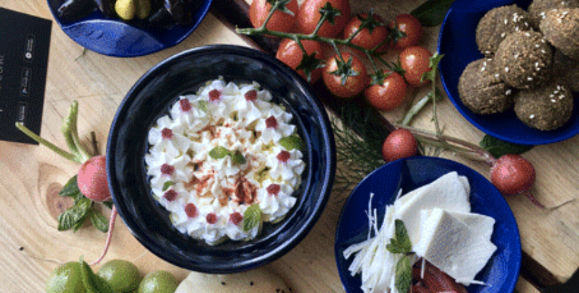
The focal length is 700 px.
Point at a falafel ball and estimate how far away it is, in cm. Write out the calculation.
Position in the image: (524, 60)
Edge pixels: (518, 31), (531, 88)
Size in pixels = √((531 - 518)² + (88 - 31)²) = 58 px
True size ≈ 4.0 cm
Distance from the camera = focal length × true size / size in pixels = 700 × 4.0 / 58 = 48.3 cm
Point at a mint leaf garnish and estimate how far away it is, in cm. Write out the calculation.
Position in the image: (502, 146)
Edge pixels: (479, 143), (529, 150)
Size in pixels = √((529 - 479)² + (150 - 143)²) = 50 px
True size ≈ 3.9 cm
Distance from the camera = focal length × true size / size in pixels = 700 × 3.9 / 50 = 54.6 cm
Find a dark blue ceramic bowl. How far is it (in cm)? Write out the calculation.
Position in the image: (159, 102)
Edge pixels: (110, 188), (329, 125)
Size in pixels = √((329 - 110)² + (188 - 125)²) = 228 px
True size ≈ 16.7 cm
Distance from the camera = focal length × true size / size in pixels = 700 × 16.7 / 228 = 51.3 cm
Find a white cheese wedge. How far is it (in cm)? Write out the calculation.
Position in the image: (454, 244)
Edge pixels: (421, 221), (485, 264)
Size in pixels = √((485 - 421)² + (264 - 221)²) = 77 px
True size ≈ 5.6 cm
Distance from the camera = focal length × true size / size in pixels = 700 × 5.6 / 77 = 50.9 cm
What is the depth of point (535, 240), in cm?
53.3
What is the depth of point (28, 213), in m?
0.581
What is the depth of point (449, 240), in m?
0.508
